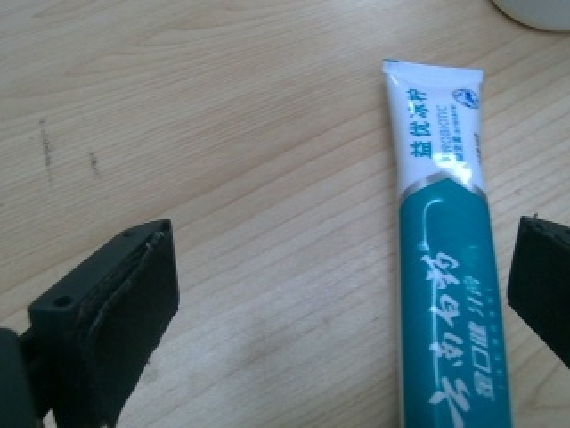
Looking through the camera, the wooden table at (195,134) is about 18.8 centimetres away.
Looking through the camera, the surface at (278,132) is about 18.2 centimetres away.
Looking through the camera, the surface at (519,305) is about 9.0 centimetres away.
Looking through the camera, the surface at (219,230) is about 16.6 centimetres away.
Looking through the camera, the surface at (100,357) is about 6.4 centimetres away.
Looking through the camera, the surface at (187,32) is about 21.6 centimetres away.
